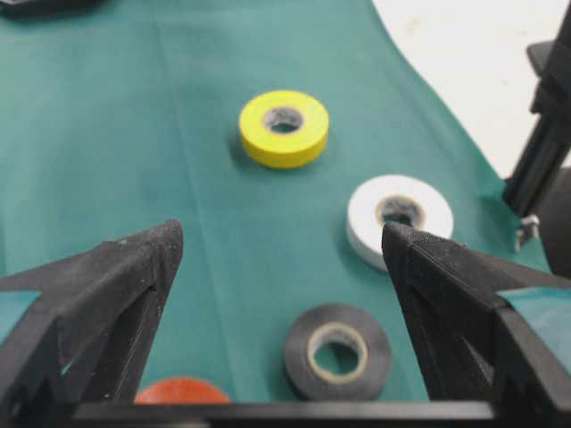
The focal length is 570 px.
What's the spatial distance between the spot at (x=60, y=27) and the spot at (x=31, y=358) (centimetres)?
57.6 centimetres
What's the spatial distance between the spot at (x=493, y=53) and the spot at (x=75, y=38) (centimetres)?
125.5 centimetres
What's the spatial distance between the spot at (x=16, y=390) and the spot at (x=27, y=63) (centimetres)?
53.4 centimetres
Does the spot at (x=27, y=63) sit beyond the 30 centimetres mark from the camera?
Yes
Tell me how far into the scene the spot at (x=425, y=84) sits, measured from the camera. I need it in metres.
0.537 metres
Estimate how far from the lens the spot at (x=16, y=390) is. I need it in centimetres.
8.8 centimetres
